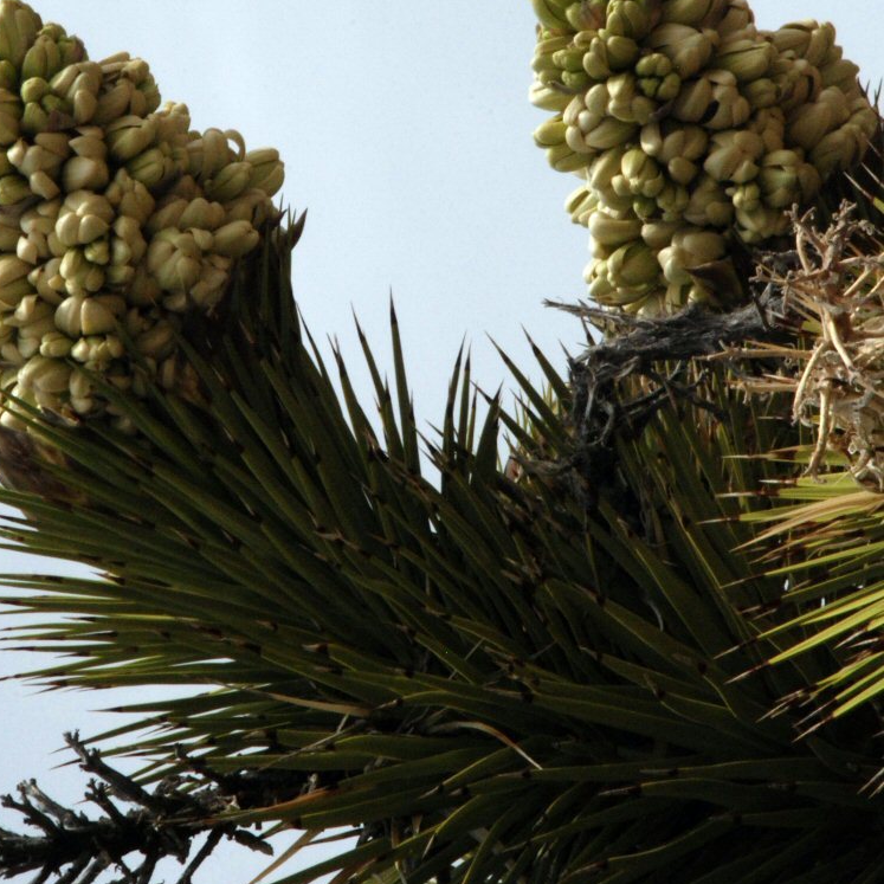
Please tell me the depth of the tight bud cluster at pixel x=82, y=213 as seen from the camera. Answer in a sentence.
Answer: Measured from the camera, the tight bud cluster at pixel x=82, y=213 is 1.53 metres away.
How much distance lies between the green flower bud at pixel x=12, y=30 and the dried plant debris at pixel x=66, y=844, point to point? Reply in plain English.
Answer: Straight-line distance, the green flower bud at pixel x=12, y=30 to the dried plant debris at pixel x=66, y=844: 0.54 metres.
How far is pixel x=760, y=133 to the tight bud cluster at pixel x=82, y=213? Answer in a sentence.
Answer: The 3D distance between pixel x=760, y=133 and the tight bud cluster at pixel x=82, y=213 comes to 0.45 metres.
Find out if the dried plant debris at pixel x=66, y=844 is farther than 0.7 metres from the camera
Return a boolean.
Answer: True
